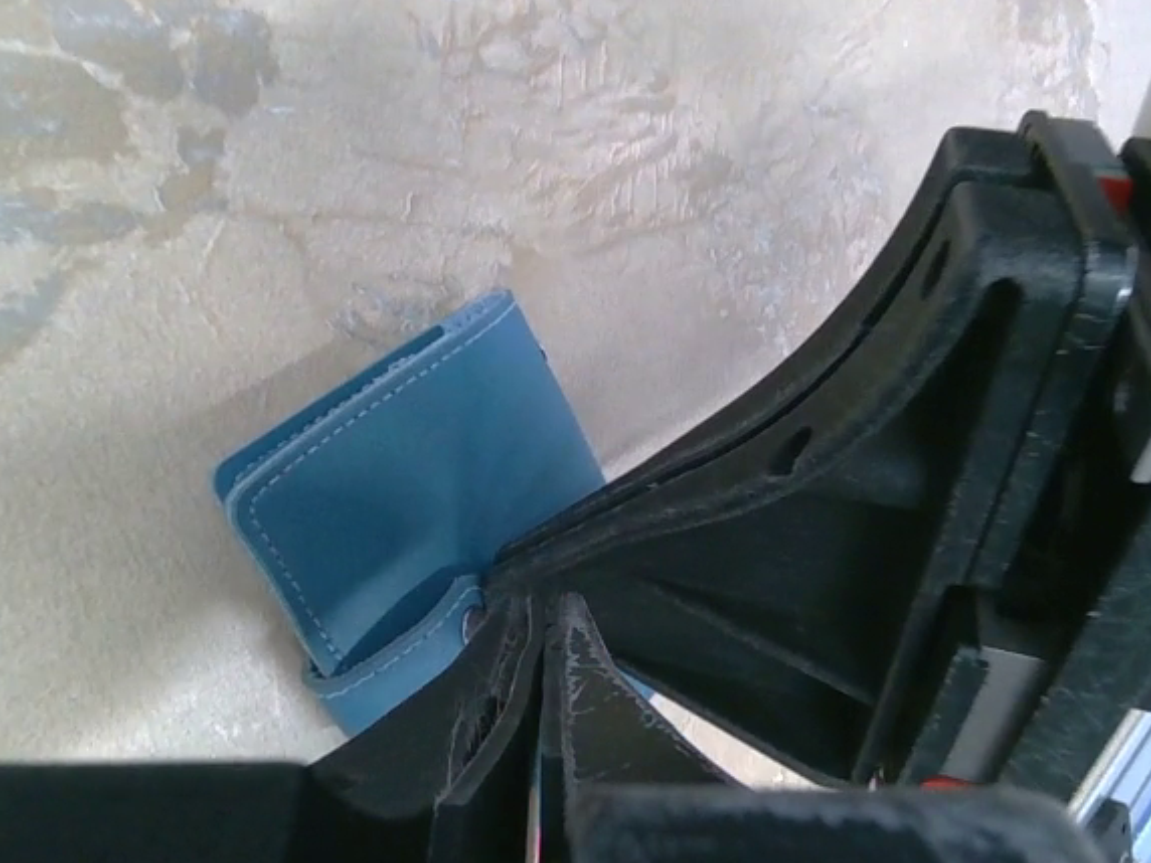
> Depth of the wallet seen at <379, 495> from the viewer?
16.2 cm
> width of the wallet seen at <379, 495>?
5.0 cm
